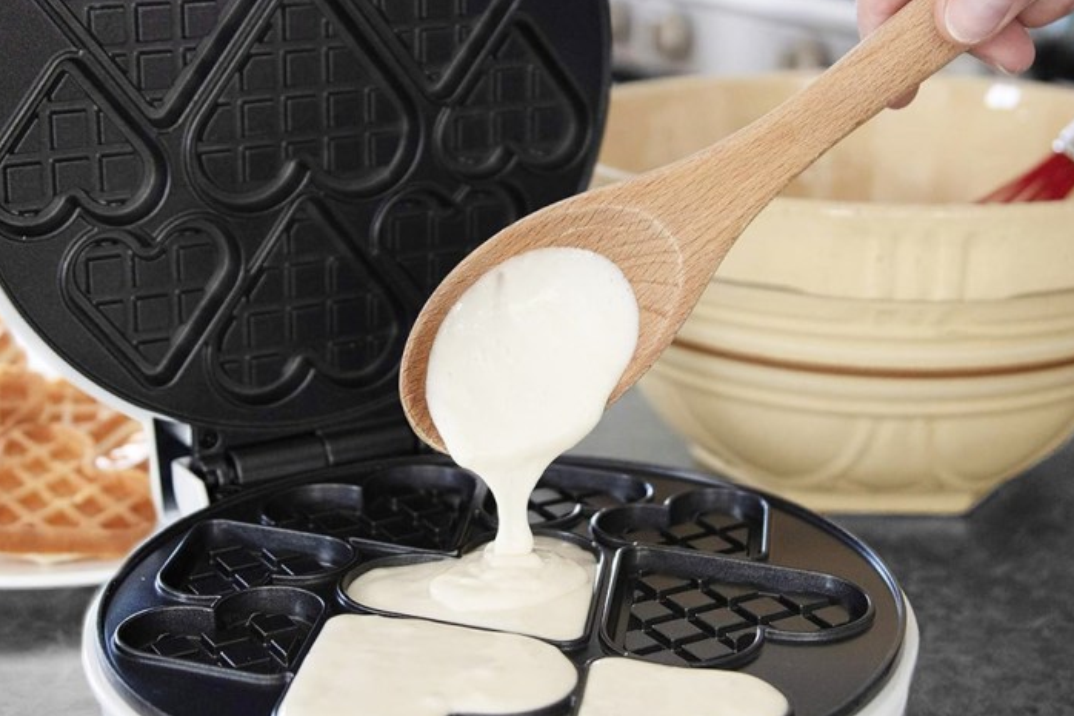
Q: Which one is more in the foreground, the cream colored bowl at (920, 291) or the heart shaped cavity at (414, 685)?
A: heart shaped cavity
